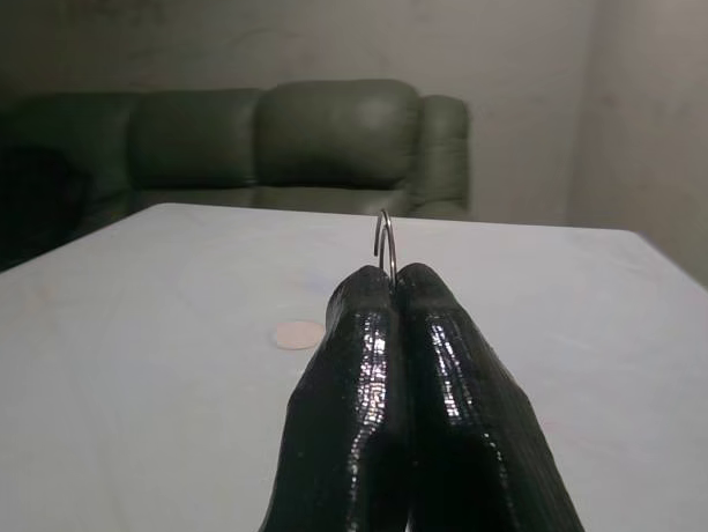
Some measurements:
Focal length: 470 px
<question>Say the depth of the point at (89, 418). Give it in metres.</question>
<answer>0.308 m</answer>
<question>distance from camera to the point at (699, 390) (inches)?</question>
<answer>13.3 in</answer>
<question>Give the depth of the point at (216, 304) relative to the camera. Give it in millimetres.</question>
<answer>463 mm</answer>
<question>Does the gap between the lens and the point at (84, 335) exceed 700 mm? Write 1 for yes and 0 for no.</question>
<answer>0</answer>
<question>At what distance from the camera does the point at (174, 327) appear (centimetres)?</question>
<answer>42.1 cm</answer>
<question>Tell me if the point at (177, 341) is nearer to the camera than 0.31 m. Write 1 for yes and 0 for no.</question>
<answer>0</answer>
